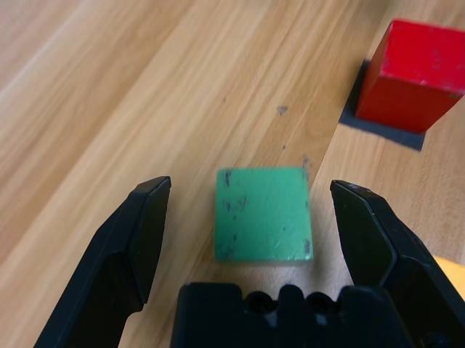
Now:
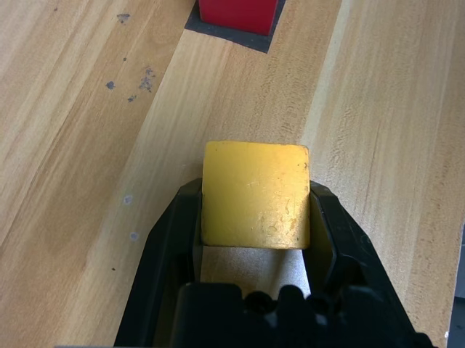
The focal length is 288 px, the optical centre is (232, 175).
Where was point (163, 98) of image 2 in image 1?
[320, 187]
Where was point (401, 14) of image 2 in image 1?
out of view
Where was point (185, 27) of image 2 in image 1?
[339, 121]
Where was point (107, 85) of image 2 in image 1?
hidden
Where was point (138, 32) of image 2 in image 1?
[295, 123]
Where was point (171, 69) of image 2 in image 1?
[327, 160]
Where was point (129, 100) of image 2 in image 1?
hidden
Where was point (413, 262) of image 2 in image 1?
out of view
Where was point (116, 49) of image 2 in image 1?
[276, 138]
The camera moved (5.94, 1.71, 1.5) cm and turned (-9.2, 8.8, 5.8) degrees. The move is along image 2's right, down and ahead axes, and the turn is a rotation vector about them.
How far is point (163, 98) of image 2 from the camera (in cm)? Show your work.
In image 1: (320, 187)
Lens distortion: small
Without the rotation = (320, 187) rotated by (9.2, -8.8, -5.8) degrees = (272, 134)
Shift in x = 272 - 163 = 109 px
Pixels from centre = 272 - 232 = 40 px
Depth = (focal length × move right - pixels from centre × move ahead) / shift = (288 × 5.94 - 40 × 1.5) / 109 = (1710.72 - 60) / 109 = 1650.72 / 109 = 15.1 cm
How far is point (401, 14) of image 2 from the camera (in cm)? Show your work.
In image 1: out of view, so can't triangulate
Depth ≈ 16.5 cm
